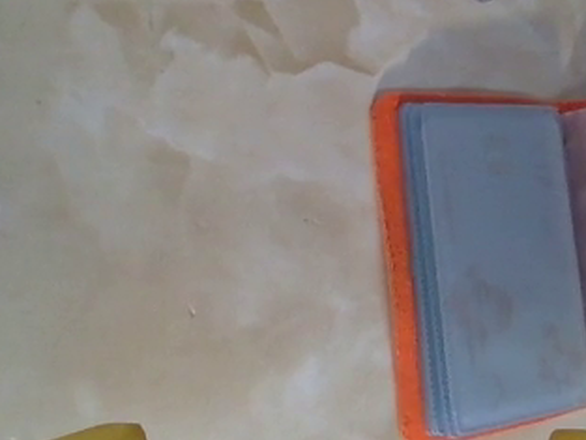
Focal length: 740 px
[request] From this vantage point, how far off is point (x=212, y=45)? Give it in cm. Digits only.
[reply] 18.9
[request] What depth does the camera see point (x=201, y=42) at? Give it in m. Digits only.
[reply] 0.188
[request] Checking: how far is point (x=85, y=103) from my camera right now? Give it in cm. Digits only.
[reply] 17.2
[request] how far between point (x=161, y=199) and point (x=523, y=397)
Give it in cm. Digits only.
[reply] 11.9
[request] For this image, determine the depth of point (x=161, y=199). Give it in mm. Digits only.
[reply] 179
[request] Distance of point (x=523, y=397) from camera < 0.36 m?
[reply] yes
